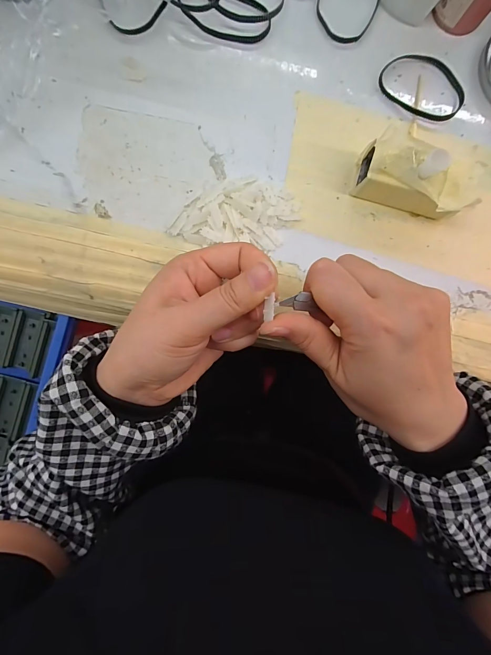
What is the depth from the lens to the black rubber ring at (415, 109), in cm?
25.5
